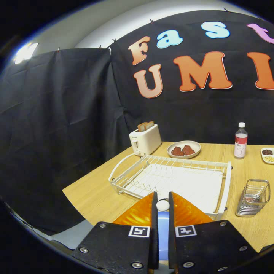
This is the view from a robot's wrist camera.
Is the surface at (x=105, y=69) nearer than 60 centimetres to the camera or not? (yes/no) no
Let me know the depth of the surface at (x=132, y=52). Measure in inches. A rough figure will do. 35 inches
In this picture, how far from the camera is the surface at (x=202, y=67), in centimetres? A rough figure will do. 57 centimetres
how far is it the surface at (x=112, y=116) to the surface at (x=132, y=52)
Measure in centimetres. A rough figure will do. 72 centimetres
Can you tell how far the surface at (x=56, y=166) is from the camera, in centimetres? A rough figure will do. 88 centimetres
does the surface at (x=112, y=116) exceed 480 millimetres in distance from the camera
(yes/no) yes
